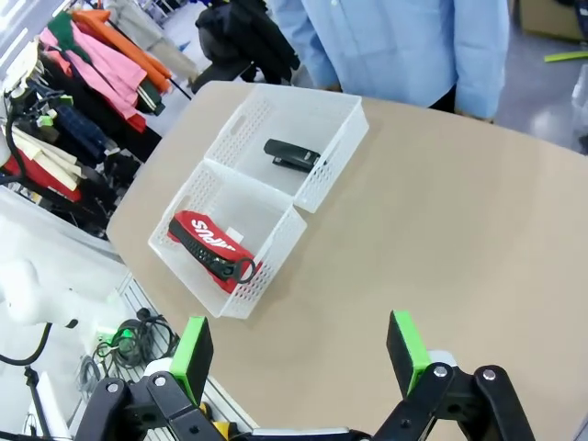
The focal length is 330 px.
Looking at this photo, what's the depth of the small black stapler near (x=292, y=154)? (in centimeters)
59.8 cm.
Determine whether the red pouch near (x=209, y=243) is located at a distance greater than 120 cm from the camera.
No.
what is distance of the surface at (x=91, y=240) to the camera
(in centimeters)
211.6 cm.
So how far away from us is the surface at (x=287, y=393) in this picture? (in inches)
17.8 in.
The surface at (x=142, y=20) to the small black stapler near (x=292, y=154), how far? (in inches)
103.3 in.
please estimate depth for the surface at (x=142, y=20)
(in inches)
88.0 in.
